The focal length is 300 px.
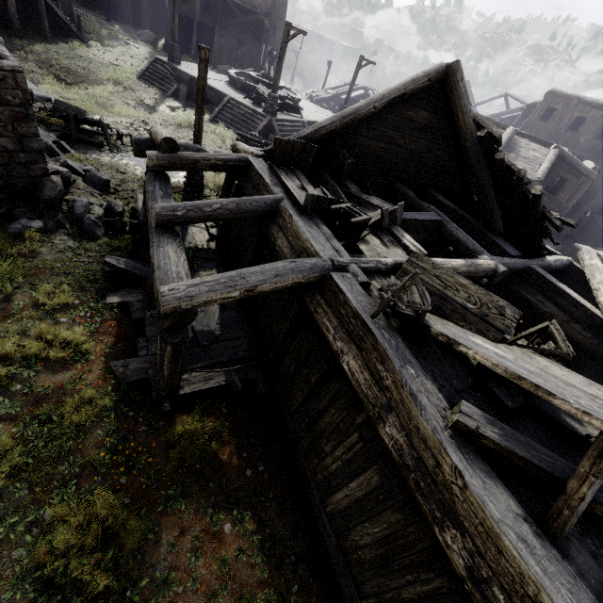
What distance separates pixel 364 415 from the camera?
4.11 m

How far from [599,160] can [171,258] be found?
3145 centimetres

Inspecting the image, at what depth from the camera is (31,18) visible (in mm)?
23141

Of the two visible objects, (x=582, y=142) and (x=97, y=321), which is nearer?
(x=97, y=321)

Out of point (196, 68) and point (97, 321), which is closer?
point (97, 321)

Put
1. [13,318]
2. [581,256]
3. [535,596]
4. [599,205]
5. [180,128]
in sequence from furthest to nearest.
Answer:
[599,205]
[180,128]
[581,256]
[13,318]
[535,596]

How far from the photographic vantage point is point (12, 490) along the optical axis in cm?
398

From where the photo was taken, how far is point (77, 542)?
3857mm

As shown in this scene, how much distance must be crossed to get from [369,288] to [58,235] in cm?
835

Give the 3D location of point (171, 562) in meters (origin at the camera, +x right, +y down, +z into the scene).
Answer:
(-1.80, 3.59, 4.16)

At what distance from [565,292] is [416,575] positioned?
23.7 feet

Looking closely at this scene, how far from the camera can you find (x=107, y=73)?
68.5ft

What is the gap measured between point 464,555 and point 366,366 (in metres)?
2.02

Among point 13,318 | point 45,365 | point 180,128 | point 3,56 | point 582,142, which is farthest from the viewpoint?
point 582,142

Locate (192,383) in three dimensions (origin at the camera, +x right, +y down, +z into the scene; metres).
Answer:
(-2.16, 1.64, 5.98)

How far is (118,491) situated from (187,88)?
26000 mm

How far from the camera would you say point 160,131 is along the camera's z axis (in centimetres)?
708

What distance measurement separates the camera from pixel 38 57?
19.8 m

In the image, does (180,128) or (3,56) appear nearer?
(3,56)

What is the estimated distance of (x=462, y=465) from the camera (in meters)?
2.94

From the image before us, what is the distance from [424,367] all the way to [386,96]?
7.28 m

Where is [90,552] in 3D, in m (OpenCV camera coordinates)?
(-2.74, 3.27, 3.92)

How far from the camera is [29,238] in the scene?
7434 mm
